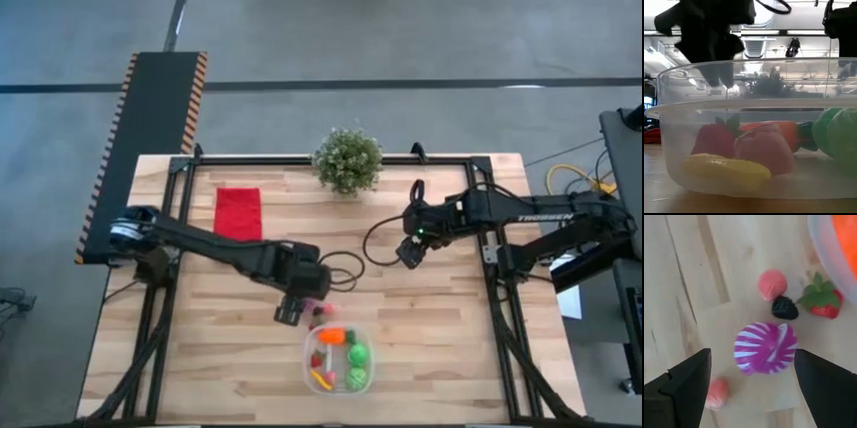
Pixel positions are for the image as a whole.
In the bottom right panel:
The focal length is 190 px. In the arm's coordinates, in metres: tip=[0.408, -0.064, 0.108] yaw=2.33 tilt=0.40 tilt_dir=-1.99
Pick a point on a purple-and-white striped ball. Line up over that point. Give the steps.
Purple-and-white striped ball: at (765, 348)
Going straight down, the gripper lands at: (758, 346)
Offset right in the image ≈ 0.006 m
Offset up in the image ≈ -0.001 m
Image right, in the arm's axes = (cos(yaw), sin(yaw)) = (cos(2.33), sin(2.33)) = (-0.688, 0.725)
Image up, in the arm's axes = (-sin(yaw), cos(yaw)) = (-0.725, -0.688)
Move = offset right × image right + offset up × image up = 0.006 × (-0.688, 0.725) + (-0.001) × (-0.725, -0.688) = (-0.003, 0.005) m
New position = tip + move = (0.408, -0.064) + (-0.003, 0.005) = (0.405, -0.059) m
Length of the move = √((-0.003)² + 0.005²) = 0.006 m
Lined up already (within 0.02 m)? 0.006 < 0.02, so yes
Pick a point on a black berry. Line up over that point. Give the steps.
Black berry: at (784, 307)
Going straight down, the gripper lands at: (758, 346)
Offset right in the image ≈ 0.024 m
Offset up in the image ≈ 0.035 m
Image right, in the arm's axes = (cos(yaw), sin(yaw)) = (cos(2.33), sin(2.33)) = (-0.688, 0.725)
Image up, in the arm's axes = (-sin(yaw), cos(yaw)) = (-0.725, -0.688)
Move = offset right × image right + offset up × image up = 0.024 × (-0.688, 0.725) + 0.035 × (-0.725, -0.688) = (-0.042, -0.007) m
New position = tip + move = (0.408, -0.064) + (-0.042, -0.007) = (0.366, -0.071) m
Length of the move = √((-0.042)² + (-0.007)²) = 0.043 m
Lined up already (within 0.02 m)? 0.043 ≥ 0.02, so no
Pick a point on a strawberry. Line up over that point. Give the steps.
Strawberry: at (823, 302)
Going straight down, the gripper lands at: (758, 346)
Offset right in the image ≈ 0.057 m
Offset up in the image ≈ 0.038 m
Image right, in the arm's axes = (cos(yaw), sin(yaw)) = (cos(2.33), sin(2.33)) = (-0.688, 0.725)
Image up, in the arm's axes = (-sin(yaw), cos(yaw)) = (-0.725, -0.688)
Move = offset right × image right + offset up × image up = 0.057 × (-0.688, 0.725) + 0.038 × (-0.725, -0.688) = (-0.067, 0.015) m
New position = tip + move = (0.408, -0.064) + (-0.067, 0.015) = (0.341, -0.049) m
Length of the move = √((-0.067)² + 0.015²) = 0.069 m
Lined up already (within 0.02 m)? 0.069 ≥ 0.02, so no
